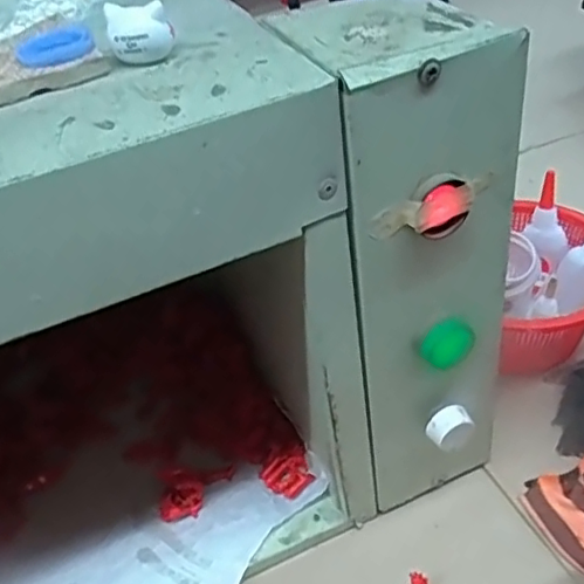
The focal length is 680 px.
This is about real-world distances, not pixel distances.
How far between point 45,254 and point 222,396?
0.263m

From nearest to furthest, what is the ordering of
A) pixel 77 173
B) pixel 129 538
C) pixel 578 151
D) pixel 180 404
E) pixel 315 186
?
pixel 77 173
pixel 315 186
pixel 129 538
pixel 180 404
pixel 578 151

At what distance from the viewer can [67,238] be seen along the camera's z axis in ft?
0.803

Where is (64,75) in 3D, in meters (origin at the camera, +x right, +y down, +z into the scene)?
(-0.089, -0.084, 0.273)

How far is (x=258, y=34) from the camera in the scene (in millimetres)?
297

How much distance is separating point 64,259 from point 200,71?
0.090m

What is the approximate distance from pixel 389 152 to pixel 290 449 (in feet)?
0.792

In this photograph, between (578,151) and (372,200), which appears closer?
(372,200)

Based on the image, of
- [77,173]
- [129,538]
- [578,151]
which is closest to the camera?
[77,173]

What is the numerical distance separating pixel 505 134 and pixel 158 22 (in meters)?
0.152

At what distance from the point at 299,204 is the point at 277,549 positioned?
0.236 meters

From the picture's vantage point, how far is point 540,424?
0.472m

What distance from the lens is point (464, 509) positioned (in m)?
0.435

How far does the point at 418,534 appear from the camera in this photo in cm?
42.5

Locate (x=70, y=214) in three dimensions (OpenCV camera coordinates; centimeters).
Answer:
(-7.7, -2.7, 24.0)

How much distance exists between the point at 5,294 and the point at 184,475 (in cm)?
24.4

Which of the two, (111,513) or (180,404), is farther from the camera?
(180,404)

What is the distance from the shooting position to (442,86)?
0.275 meters

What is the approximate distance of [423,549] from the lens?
41.5cm

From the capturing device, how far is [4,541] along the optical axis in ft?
1.398

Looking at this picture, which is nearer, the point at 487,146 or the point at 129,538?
the point at 487,146

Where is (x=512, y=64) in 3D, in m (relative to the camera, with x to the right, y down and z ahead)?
(0.089, -0.092, 0.283)

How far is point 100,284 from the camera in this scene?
0.260 metres
